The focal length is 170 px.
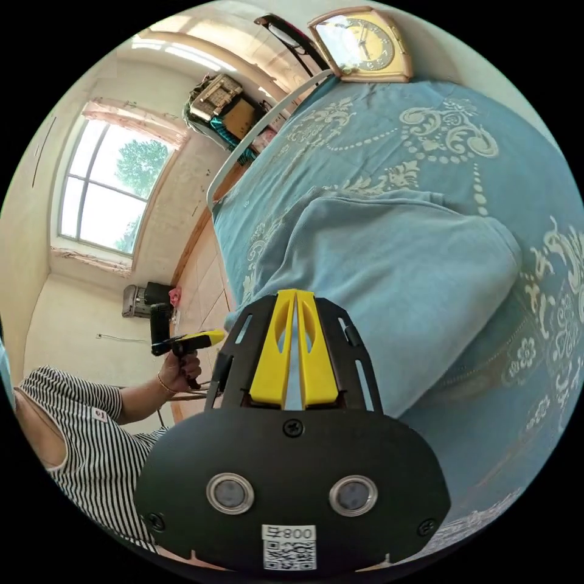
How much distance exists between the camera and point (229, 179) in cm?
273.6

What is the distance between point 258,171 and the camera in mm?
678

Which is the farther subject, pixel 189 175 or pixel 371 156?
pixel 189 175

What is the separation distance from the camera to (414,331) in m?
0.214

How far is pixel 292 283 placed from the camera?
1.203 ft

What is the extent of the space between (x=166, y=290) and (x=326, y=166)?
15.244 feet

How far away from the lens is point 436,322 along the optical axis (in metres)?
0.197

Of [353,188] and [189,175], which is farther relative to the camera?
[189,175]

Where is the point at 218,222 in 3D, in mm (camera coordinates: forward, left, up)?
(826, 416, 405)

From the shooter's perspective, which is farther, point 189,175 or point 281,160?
point 189,175

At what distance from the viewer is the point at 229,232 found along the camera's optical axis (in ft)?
2.303

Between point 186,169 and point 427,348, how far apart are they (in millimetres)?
3877

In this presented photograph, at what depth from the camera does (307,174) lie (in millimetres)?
462

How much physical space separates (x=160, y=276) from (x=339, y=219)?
479.6 centimetres

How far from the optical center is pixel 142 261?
3036 millimetres

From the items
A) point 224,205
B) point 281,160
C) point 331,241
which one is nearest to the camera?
point 331,241

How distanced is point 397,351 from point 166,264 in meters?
4.703

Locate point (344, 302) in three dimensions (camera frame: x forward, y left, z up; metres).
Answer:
(0.285, -0.087, -0.010)

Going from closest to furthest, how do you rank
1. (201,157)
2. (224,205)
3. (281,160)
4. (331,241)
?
(331,241) → (281,160) → (224,205) → (201,157)

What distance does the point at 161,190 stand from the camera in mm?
2272

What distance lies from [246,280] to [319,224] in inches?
11.19

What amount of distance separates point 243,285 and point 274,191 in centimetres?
35.9

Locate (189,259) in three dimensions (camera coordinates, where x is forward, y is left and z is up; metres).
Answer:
(3.446, 2.418, 0.858)
